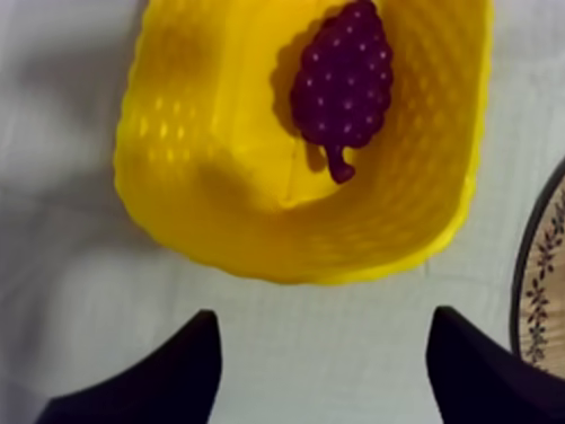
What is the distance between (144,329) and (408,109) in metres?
0.26

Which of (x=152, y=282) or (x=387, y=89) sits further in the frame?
(x=152, y=282)

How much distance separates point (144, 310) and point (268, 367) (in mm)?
109

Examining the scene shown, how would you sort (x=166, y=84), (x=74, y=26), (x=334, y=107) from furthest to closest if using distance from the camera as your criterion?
(x=74, y=26)
(x=334, y=107)
(x=166, y=84)

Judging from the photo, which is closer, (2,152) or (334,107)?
(334,107)

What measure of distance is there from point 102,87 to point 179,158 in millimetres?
116

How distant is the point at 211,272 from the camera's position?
32.9cm

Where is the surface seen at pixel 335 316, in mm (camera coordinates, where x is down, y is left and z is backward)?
(82, -41, -334)

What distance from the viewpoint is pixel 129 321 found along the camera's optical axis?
0.33 metres

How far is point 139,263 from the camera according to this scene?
12.88 inches

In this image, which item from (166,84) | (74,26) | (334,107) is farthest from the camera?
(74,26)

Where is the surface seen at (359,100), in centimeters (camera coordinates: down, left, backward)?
(-7.1, -4.8, -26.9)

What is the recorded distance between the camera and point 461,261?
33.2 cm

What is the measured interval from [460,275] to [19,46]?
1.388 feet

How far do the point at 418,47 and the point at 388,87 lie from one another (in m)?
0.04

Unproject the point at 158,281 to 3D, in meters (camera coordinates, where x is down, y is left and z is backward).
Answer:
(0.054, 0.097, -0.329)

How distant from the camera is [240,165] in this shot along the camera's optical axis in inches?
12.60

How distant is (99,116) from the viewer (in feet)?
1.04

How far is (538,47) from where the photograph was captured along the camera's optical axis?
0.32 meters

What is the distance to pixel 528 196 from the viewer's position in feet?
1.08

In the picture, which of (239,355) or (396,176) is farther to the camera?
(239,355)

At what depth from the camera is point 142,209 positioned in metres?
0.20

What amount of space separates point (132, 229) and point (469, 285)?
27.5 centimetres
